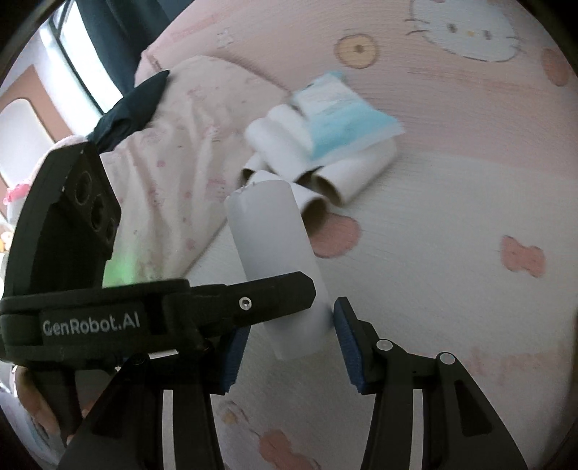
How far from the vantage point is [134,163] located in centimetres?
23.8

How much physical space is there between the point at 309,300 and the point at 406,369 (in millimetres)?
52

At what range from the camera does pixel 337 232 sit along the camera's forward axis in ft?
0.68

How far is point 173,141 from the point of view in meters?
0.26

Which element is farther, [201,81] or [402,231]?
[201,81]

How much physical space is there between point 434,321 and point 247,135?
264 mm

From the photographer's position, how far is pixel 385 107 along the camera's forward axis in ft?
0.82

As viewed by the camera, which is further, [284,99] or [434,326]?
[284,99]

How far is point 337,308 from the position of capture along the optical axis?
10.6 cm

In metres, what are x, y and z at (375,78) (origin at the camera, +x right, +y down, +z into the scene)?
(0.120, -0.230, 0.231)

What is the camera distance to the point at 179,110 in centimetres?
27.3

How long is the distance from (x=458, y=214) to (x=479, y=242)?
36 mm

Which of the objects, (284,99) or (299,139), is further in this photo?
(284,99)

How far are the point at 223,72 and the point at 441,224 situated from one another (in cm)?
39.7

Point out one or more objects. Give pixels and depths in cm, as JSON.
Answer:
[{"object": "blue-and-white packet", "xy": [343, 116], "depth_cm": 18.8}, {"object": "pink cartoon-print bedsheet", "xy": [452, 231], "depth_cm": 15.7}, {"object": "cream quilt", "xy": [181, 156], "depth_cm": 25.5}]

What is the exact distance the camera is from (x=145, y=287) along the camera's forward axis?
53mm

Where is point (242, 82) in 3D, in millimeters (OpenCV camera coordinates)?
(-79, -270, 295)

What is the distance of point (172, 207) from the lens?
234mm
